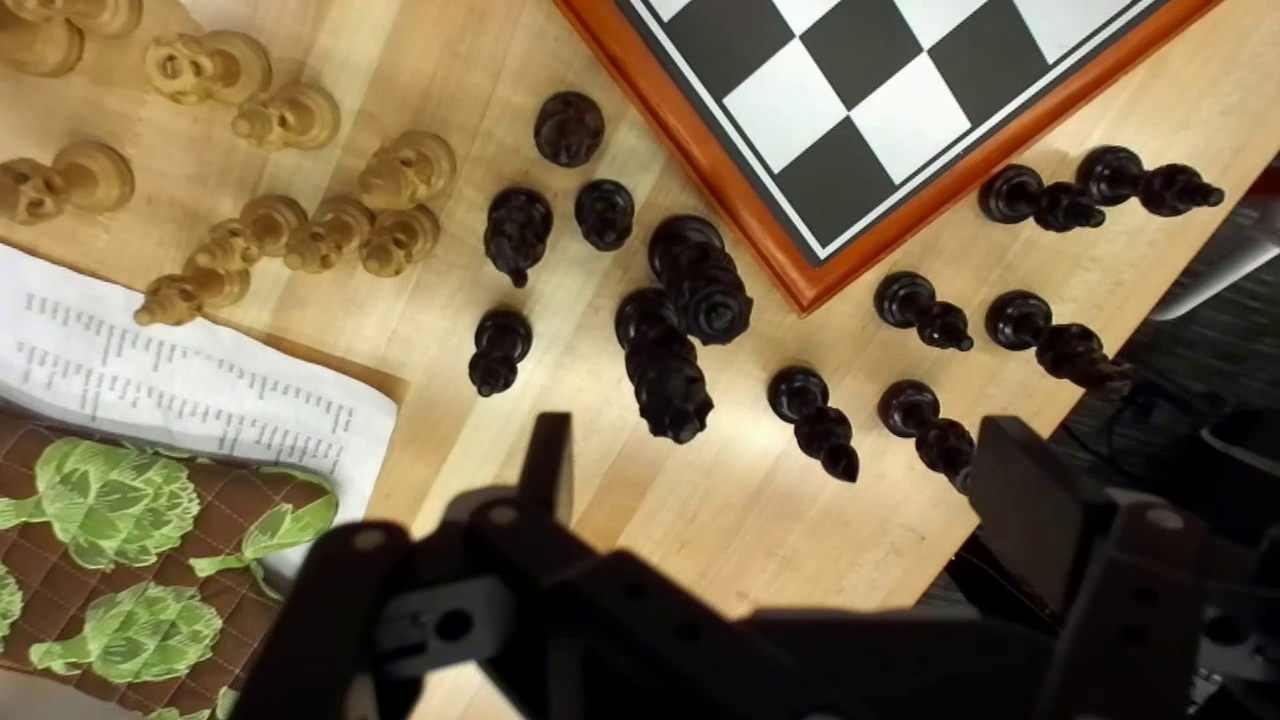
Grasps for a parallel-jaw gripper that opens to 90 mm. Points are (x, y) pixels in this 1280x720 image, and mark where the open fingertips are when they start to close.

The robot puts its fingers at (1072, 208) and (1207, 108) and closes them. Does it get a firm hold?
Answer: No

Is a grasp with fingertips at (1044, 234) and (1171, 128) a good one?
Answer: No

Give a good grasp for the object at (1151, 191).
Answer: [[1098, 239], [1215, 131]]

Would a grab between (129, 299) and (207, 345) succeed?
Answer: No

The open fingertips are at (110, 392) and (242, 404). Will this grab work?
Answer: No

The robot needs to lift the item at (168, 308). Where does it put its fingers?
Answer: [[138, 240], [236, 338]]

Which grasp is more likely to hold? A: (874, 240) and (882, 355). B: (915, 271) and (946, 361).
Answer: B

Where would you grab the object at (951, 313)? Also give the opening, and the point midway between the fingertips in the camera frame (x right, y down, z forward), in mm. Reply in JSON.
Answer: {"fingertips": [[932, 372], [937, 259]], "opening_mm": 55, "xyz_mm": [134, -19, 335]}

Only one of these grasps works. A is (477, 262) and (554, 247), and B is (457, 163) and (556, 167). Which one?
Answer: A

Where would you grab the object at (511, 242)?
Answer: [[469, 250], [555, 240]]

